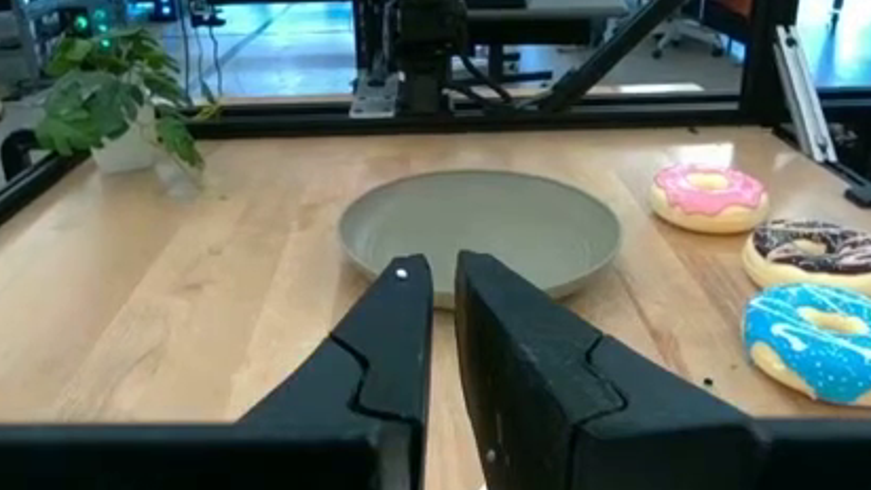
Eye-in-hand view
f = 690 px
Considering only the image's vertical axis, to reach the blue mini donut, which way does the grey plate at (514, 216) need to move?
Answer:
down
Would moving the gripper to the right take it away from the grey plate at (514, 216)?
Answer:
nope
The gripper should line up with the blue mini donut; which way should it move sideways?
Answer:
right
